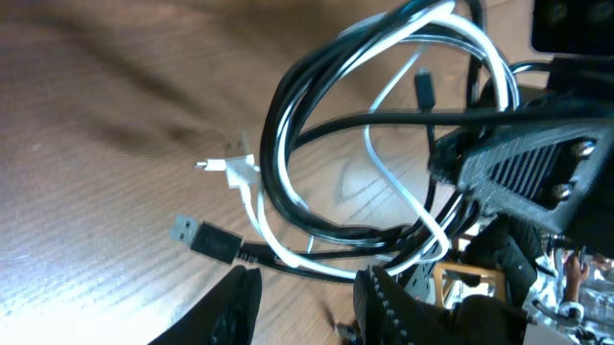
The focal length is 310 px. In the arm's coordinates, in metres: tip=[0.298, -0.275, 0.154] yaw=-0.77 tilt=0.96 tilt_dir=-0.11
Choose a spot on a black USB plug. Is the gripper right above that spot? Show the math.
Black USB plug: at (207, 238)
Where the gripper would land: (122, 233)
Gap right in the image ≈ 0.004 m
Gap up in the image ≈ 0.006 m
Image right, in the arm's axes = (cos(yaw), sin(yaw)) = (cos(-0.77), sin(-0.77)) = (0.718, -0.696)
Image up, in the arm's axes = (-sin(yaw), cos(yaw)) = (0.696, 0.718)
Move = gap right × image right + gap up × image up = 0.004 × (0.718, -0.696) + 0.006 × (0.696, 0.718) = (0.007, 0.002) m
New position = tip + move = (0.298, -0.275) + (0.007, 0.002) = (0.305, -0.273) m
Distance to move = √(0.007² + 0.002²) = 0.007 m
Lined up (within 0.02 m)? 0.007 < 0.02, so yes
